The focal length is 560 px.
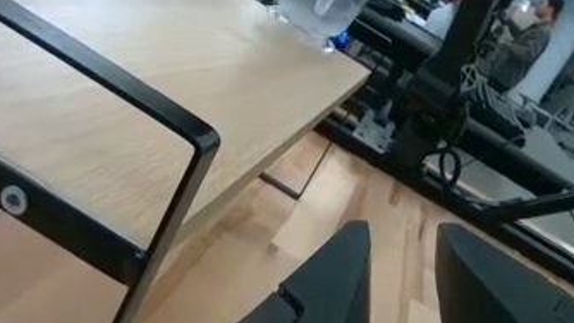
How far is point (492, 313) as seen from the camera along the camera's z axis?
0.070m

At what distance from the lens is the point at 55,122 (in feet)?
0.592

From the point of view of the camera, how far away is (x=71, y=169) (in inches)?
6.48

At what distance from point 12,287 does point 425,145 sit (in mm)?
603

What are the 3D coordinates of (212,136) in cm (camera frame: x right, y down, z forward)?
(-1.7, -0.6, 13.5)

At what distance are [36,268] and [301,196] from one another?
1.049 feet

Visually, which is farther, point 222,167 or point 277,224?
point 277,224

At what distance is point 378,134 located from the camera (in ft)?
2.760

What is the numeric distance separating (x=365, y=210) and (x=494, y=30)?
27.6 centimetres

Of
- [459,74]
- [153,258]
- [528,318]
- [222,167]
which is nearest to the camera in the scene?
[528,318]

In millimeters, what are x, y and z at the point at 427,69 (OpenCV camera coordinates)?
(185, -121, 712)

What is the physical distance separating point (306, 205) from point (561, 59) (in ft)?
11.626

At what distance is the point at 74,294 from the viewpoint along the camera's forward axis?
274 mm

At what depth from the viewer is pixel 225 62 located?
327 millimetres

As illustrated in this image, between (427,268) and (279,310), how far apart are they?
51.6 cm

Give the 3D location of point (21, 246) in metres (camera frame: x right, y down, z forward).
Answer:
(-0.126, 0.041, 0.284)

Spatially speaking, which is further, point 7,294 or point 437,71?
point 437,71

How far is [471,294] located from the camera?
0.077 meters

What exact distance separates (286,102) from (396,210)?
1.240 feet

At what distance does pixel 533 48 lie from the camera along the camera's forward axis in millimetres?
3572

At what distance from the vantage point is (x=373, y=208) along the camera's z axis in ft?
2.058

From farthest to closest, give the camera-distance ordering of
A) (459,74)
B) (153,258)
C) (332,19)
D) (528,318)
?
(459,74), (332,19), (153,258), (528,318)

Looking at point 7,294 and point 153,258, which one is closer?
point 153,258
